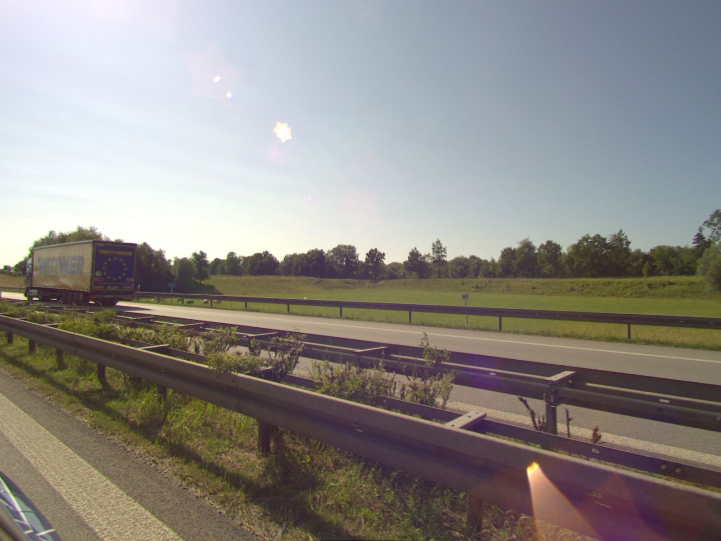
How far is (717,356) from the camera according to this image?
998 centimetres

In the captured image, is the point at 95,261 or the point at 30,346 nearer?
the point at 30,346

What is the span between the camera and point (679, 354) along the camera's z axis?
10341 mm

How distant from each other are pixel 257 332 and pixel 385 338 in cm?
403

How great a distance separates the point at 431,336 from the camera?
13.4 metres

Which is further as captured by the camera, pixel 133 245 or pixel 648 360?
pixel 133 245

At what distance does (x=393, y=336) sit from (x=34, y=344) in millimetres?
8791

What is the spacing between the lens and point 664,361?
29.6 feet

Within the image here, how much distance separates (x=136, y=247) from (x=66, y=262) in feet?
24.2

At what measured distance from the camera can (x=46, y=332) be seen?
31.2ft

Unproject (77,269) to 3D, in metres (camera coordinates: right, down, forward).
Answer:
(-18.24, -0.06, 29.20)

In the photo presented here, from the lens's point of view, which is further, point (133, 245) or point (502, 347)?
point (133, 245)

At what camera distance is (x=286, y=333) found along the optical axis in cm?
1367

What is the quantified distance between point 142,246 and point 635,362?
87.8 feet

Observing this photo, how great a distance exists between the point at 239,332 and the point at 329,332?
9.17 ft

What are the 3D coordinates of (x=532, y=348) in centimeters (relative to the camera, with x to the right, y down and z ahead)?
(411, 182, 1069)

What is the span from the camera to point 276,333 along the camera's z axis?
13635 mm

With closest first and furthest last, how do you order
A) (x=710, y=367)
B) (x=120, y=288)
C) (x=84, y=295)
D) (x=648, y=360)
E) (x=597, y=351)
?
1. (x=710, y=367)
2. (x=648, y=360)
3. (x=597, y=351)
4. (x=120, y=288)
5. (x=84, y=295)

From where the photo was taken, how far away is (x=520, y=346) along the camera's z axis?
446 inches

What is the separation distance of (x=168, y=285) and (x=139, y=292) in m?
7.35

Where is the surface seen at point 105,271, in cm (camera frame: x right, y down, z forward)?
(-1472, 4, 2613)

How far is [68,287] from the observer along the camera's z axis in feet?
98.6

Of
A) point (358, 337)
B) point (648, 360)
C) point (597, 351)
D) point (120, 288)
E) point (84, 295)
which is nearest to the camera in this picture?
point (648, 360)
